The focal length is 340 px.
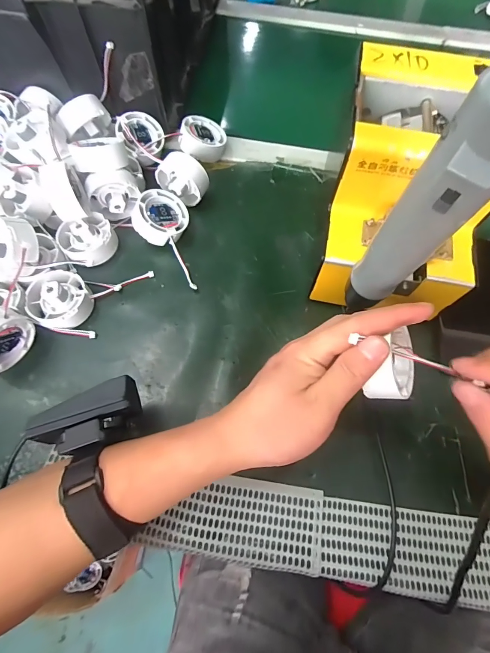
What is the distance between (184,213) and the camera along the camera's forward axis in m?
0.369

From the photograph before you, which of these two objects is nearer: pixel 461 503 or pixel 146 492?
pixel 146 492

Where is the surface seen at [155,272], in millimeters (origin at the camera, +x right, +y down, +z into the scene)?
(-95, -58, 363)

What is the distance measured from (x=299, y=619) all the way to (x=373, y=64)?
0.548 m

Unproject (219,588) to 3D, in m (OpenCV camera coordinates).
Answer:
(-0.030, 0.302, 0.411)

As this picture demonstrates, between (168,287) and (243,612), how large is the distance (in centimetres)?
36.0

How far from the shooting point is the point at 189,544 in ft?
0.858

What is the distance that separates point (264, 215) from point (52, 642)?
3.544 feet

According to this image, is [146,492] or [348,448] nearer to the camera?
[146,492]

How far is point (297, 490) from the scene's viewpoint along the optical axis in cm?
27.9

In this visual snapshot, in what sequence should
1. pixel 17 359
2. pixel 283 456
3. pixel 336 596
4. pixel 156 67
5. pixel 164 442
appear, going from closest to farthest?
1. pixel 283 456
2. pixel 164 442
3. pixel 17 359
4. pixel 156 67
5. pixel 336 596

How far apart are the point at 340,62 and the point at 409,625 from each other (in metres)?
1.472

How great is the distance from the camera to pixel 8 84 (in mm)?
403

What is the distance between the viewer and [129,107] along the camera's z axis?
41.2 cm

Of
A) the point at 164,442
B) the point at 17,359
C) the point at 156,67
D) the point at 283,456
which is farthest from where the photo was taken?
the point at 156,67

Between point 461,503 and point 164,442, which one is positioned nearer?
point 164,442

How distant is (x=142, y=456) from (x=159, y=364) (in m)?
0.112

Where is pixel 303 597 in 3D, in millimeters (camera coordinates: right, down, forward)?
(67, 310, 406)

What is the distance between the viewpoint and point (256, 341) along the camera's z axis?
328 mm

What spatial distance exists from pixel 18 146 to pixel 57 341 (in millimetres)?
202

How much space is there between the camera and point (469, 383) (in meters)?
0.210

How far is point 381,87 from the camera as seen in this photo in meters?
0.270

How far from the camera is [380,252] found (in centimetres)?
21.2
